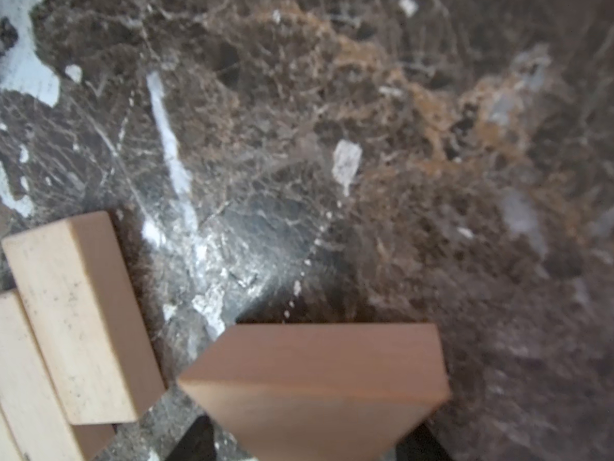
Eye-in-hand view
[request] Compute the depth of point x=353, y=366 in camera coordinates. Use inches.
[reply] 2.9 in.
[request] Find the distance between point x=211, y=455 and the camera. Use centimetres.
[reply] 9.2 cm.
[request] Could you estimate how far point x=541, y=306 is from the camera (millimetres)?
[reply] 81 mm.
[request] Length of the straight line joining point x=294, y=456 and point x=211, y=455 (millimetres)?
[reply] 31 mm.
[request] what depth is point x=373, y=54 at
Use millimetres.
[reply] 80 mm.
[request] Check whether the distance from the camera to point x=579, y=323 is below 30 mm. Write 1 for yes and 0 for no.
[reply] 0
